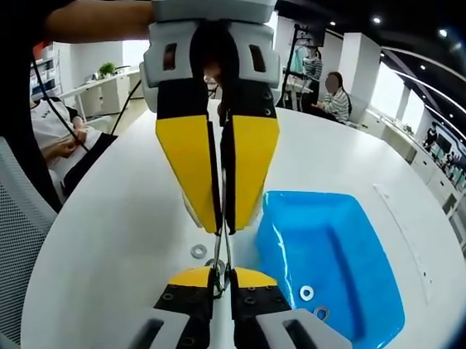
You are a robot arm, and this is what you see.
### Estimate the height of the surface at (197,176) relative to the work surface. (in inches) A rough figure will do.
5

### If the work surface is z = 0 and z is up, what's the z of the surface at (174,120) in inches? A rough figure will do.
5

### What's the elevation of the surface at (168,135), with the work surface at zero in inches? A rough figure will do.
5

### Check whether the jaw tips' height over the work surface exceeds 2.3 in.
no

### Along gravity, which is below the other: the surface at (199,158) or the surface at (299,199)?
surface at (299,199)

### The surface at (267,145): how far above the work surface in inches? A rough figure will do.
5

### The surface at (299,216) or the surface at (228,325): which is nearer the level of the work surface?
surface at (228,325)

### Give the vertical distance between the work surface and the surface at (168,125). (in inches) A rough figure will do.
5

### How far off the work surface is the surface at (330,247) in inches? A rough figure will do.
0

